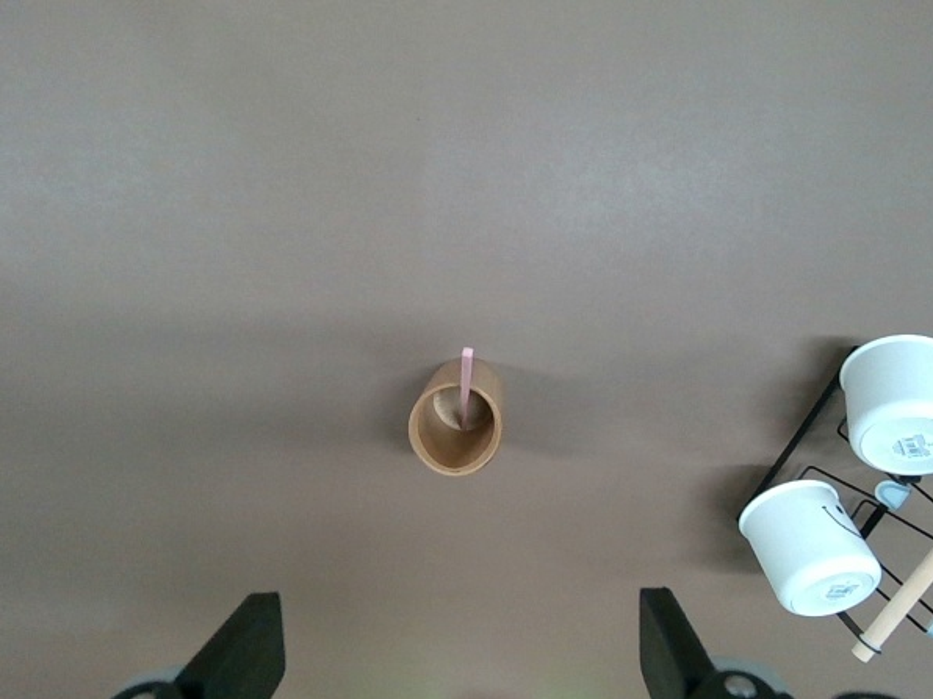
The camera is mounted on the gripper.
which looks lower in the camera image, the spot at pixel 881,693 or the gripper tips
The spot at pixel 881,693
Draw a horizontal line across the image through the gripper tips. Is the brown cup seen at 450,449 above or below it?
Above
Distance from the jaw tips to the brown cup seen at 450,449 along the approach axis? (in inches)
About 15.8 inches
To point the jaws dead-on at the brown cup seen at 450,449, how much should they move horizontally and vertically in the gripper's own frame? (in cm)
3.6 centimetres left, 5.4 centimetres down
